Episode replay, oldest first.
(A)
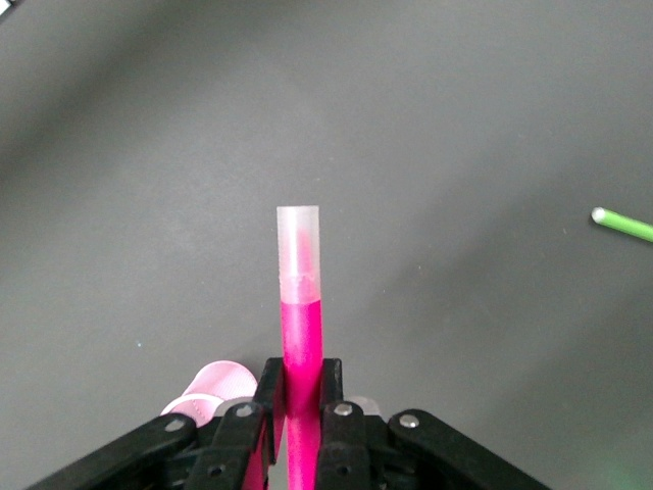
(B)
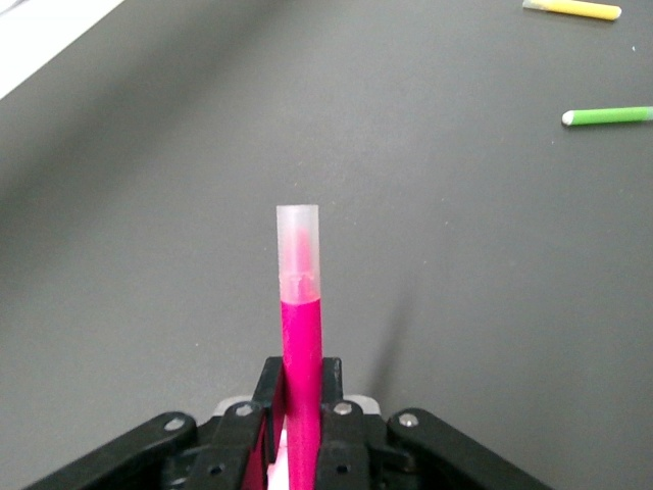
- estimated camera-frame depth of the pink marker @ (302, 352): 14 centimetres
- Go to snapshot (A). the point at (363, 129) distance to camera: 45 centimetres
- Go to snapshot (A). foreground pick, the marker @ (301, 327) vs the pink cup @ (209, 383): the marker
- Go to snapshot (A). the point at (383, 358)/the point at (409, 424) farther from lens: the point at (383, 358)
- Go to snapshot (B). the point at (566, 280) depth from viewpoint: 36 centimetres
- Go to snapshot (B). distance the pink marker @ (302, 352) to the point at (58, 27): 62 centimetres
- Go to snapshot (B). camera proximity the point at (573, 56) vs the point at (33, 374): the point at (33, 374)
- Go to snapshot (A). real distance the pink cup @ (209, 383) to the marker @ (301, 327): 33 centimetres
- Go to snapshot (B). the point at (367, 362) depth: 32 centimetres
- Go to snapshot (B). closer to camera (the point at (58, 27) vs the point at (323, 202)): the point at (323, 202)
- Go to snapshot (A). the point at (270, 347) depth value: 47 centimetres
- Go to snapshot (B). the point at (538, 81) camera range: 49 centimetres
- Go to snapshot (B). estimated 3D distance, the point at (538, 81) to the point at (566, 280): 28 centimetres
